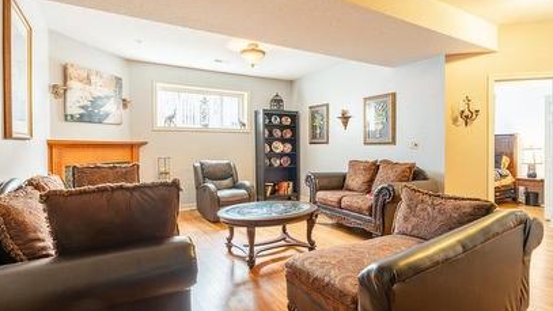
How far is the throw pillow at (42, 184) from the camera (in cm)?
207.7
